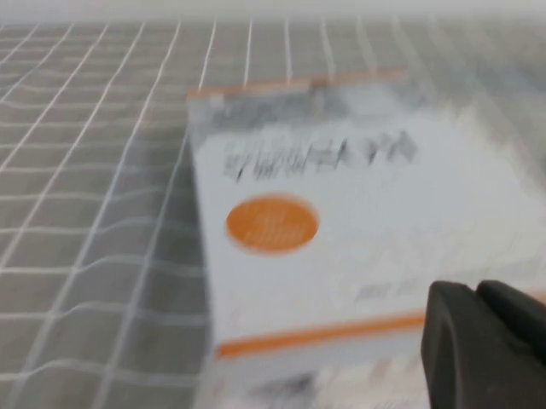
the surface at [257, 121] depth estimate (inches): 14.6
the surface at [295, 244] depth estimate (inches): 10.6
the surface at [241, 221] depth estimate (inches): 11.2
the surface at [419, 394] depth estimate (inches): 9.7
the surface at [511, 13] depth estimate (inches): 28.0
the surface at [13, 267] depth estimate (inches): 13.2
